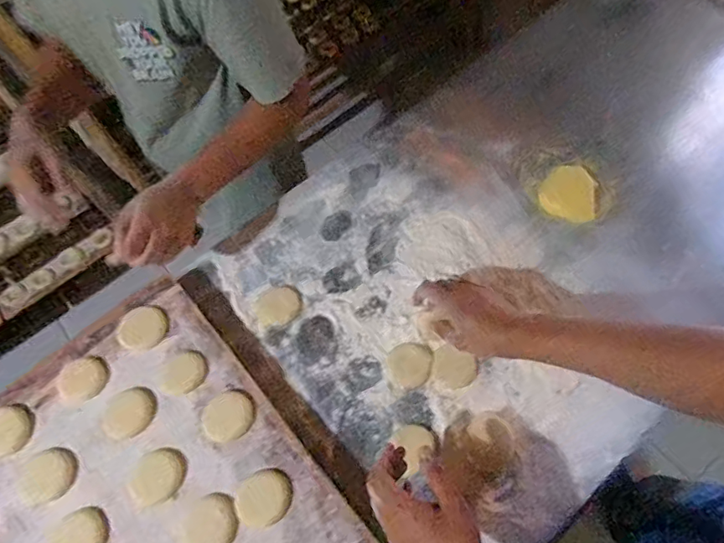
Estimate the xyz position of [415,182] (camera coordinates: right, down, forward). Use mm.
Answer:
(94, -155, 861)

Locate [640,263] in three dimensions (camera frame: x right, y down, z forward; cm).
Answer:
(42.8, -1.2, 73.3)

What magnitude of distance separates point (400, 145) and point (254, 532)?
2.099 feet

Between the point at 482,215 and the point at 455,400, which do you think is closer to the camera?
the point at 455,400

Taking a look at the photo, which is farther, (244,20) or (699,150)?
(699,150)

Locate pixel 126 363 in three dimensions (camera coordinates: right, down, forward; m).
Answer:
(-0.330, 0.129, 0.733)

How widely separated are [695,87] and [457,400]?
2.352ft

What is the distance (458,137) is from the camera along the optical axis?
0.877m

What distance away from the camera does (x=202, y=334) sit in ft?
2.426

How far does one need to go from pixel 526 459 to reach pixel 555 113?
0.582 m

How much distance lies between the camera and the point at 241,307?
794 millimetres

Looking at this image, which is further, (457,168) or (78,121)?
(78,121)

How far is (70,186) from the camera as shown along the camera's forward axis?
157.3 cm

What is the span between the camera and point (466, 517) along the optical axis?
0.494 m

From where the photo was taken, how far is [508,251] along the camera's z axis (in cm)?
77.1

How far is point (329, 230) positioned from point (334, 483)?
39.3cm

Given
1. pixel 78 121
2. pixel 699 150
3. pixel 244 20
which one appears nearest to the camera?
pixel 244 20

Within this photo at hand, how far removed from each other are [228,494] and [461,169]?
607 millimetres

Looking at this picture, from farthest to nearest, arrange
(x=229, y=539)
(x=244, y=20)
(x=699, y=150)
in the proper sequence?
(x=699, y=150), (x=244, y=20), (x=229, y=539)

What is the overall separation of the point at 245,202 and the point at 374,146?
0.253m

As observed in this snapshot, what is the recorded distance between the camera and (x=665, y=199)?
2.518 ft

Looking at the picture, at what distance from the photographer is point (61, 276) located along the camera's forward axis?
5.674 feet

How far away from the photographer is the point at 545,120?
0.854 metres
